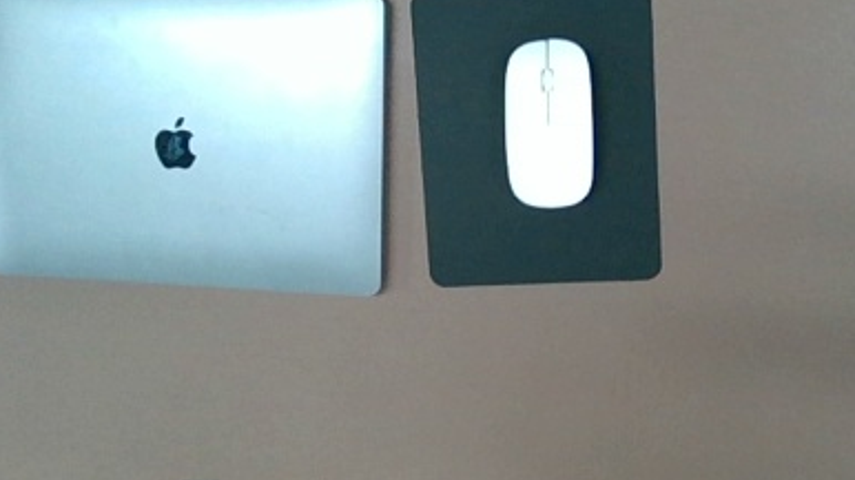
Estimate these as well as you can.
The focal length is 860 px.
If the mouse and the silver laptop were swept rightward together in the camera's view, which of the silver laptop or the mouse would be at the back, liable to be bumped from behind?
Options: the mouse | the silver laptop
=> the silver laptop
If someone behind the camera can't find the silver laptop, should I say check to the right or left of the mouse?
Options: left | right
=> left
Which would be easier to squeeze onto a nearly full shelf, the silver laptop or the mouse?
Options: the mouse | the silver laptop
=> the mouse
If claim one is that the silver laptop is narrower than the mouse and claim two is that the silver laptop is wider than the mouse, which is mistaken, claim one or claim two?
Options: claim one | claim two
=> claim one
